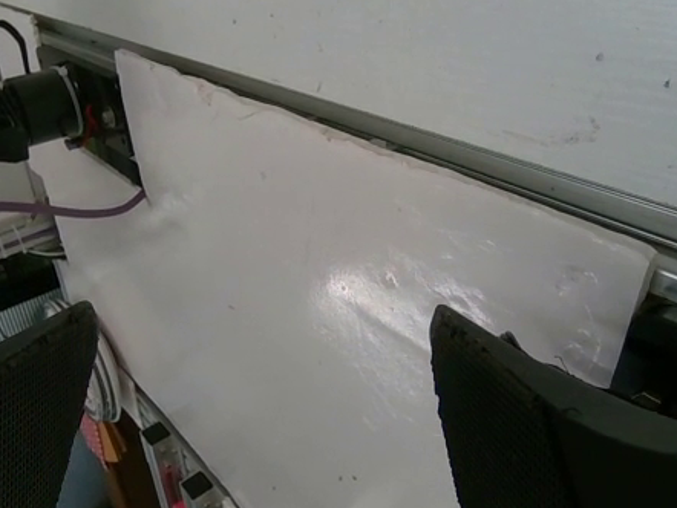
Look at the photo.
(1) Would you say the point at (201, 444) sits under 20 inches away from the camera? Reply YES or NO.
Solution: NO
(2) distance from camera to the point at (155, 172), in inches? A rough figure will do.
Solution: Roughly 19 inches.
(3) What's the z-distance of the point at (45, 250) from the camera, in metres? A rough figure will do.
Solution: Close to 0.85 metres.
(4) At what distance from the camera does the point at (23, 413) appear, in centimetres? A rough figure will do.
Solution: The point at (23, 413) sits about 10 centimetres away.
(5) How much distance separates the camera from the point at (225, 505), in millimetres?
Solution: 690 millimetres or so.
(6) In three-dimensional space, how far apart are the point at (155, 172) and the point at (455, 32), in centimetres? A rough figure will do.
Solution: Around 32 centimetres.
